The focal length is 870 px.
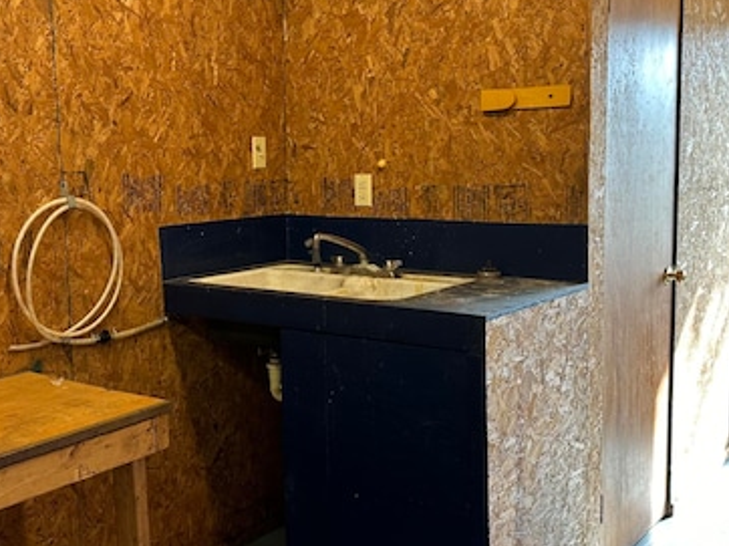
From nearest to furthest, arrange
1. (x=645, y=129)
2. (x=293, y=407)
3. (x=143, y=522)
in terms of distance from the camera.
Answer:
(x=143, y=522) < (x=293, y=407) < (x=645, y=129)

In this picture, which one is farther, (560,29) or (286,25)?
(286,25)

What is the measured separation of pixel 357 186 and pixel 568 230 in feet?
2.67

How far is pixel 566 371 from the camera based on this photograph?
261 centimetres

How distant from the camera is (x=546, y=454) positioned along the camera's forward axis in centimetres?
253

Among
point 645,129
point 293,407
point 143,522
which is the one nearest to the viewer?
point 143,522

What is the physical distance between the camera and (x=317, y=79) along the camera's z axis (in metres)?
3.20

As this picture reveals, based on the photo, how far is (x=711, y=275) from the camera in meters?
3.86

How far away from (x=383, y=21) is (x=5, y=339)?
163 centimetres

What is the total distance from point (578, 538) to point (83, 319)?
5.45 ft

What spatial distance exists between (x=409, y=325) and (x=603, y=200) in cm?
86

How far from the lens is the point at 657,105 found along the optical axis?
3133mm

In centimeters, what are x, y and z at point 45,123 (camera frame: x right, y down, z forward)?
(-92, -43, 244)

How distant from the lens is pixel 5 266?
238cm

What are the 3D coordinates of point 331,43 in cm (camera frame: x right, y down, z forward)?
(-12, -83, 314)

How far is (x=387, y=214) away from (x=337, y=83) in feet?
1.69

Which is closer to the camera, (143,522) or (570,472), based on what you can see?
(143,522)

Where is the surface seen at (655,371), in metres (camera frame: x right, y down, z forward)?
(1.07, 0.36, 3.29)

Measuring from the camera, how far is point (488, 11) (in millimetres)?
2778

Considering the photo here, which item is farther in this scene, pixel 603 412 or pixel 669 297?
pixel 669 297

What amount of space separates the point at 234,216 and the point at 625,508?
172 centimetres

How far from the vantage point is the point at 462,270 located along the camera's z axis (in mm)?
2923

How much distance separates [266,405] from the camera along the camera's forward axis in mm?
3366
